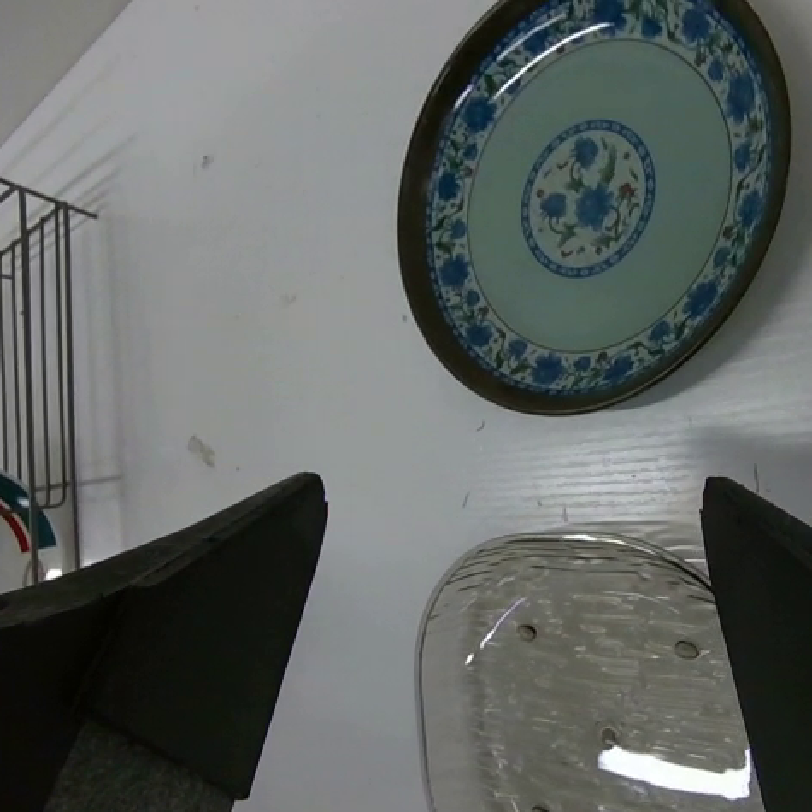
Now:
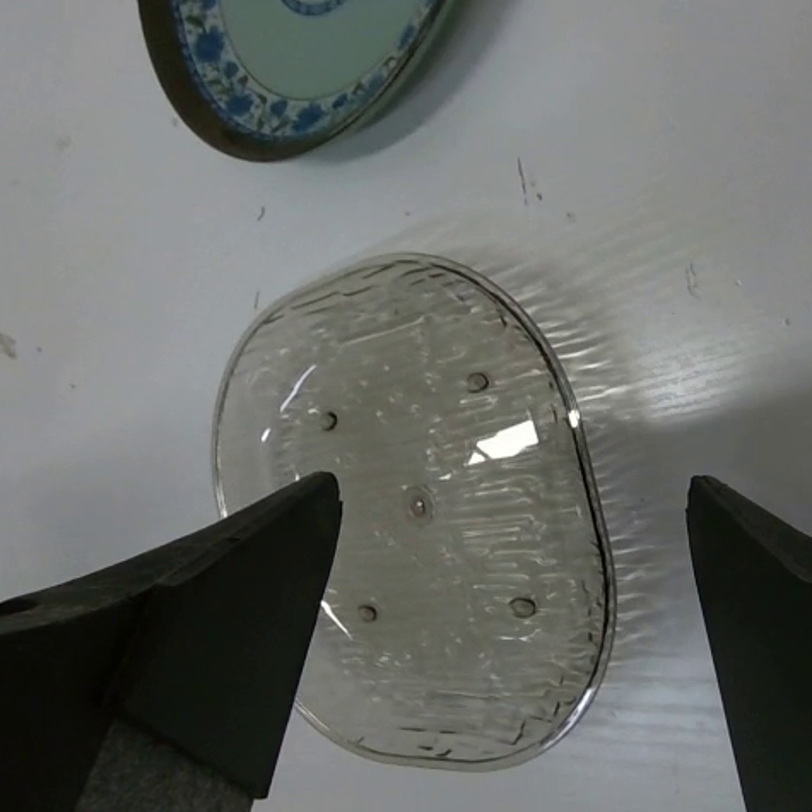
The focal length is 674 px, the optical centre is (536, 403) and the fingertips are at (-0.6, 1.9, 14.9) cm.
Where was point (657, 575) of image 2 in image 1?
out of view
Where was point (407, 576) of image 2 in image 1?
[588, 794]
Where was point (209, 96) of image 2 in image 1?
[451, 321]
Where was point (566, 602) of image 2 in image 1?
out of view
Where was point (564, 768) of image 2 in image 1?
out of view
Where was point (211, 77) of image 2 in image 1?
[453, 302]
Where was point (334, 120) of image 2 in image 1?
[577, 385]
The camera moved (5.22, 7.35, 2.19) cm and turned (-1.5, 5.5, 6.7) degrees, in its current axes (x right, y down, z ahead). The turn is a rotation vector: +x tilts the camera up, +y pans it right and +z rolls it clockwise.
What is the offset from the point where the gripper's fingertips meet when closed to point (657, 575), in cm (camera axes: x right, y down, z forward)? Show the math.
Match in image 1: out of view, so can't triangulate
Estimated depth: about 17.1 cm
Right of the camera = (x - centre x) * depth / focal length = (657 - 536) * 17.1 / 674 = 3.1 cm
Down from the camera = (y - centre y) * depth / focal length = (575 - 403) * 17.1 / 674 = 4.4 cm
From the fingertips = (right, down, depth) - fingertips = (3.1, 4.4, 17.1) - (-0.6, 1.9, 14.9) = (3.7, 2.5, 2.2) cm
Between the fingers? no
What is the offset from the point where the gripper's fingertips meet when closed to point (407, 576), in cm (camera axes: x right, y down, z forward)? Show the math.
Match in image 1: (588, 794)
Lens distortion: small
With the camera's turn undone = (588, 794) rotated by (1.5, -5.5, -6.7) degrees = (566, 764)
Parallax in y = 764 - 576 = 188 px
Pixels from centre = 764 - 403 = 361 px
Depth = (focal length * move down - pixels from centre * move ahead) / parallax = (674 * 7.35 - 361 * 2.19) / 188 = (4953.9 - 790.59) / 188 = 4163.31 / 188 = 22.1 cm
Right of the camera = (x - centre x) * depth / focal length = (407 - 536) * 22.1 / 674 = -4.2 cm
Down from the camera = (y - centre y) * depth / focal length = (576 - 403) * 22.1 / 674 = 5.7 cm
From the fingertips = (right, down, depth) - fingertips = (-4.2, 5.7, 22.1) - (-0.6, 1.9, 14.9) = (-3.6, 3.8, 7.2) cm
Between the fingers? no
